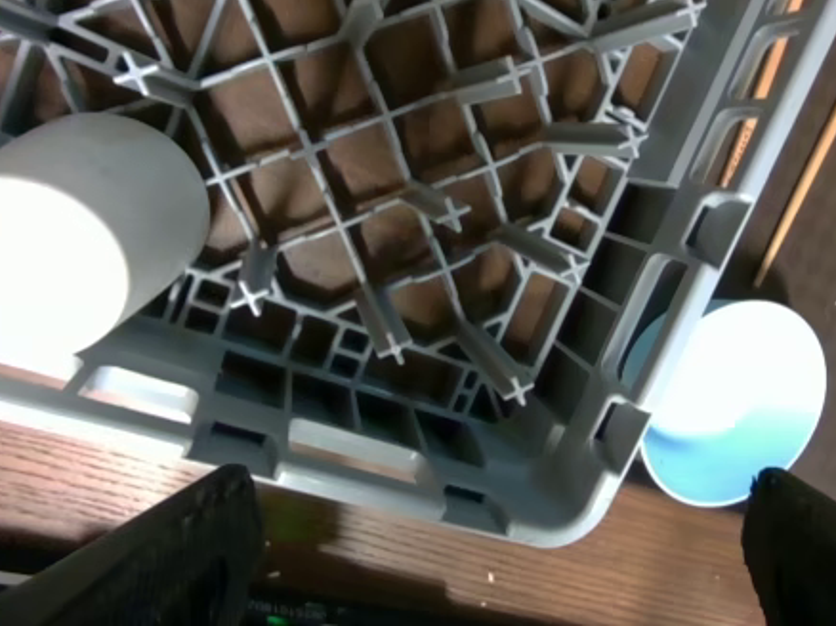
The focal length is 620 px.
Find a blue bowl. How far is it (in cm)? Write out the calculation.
Location: (741, 403)
Edge pixels: (694, 502), (778, 306)
Apparent size = √((778 − 694)² + (502 − 306)²) = 213 px
Physical size ≈ 11.9 cm
Distance from the camera = focal length × physical size / apparent size = 620 × 11.9 / 213 = 34.6 cm
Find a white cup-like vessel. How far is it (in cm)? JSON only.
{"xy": [52, 235], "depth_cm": 17.4}
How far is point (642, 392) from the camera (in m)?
0.259
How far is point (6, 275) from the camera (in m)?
0.174
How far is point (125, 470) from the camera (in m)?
0.299
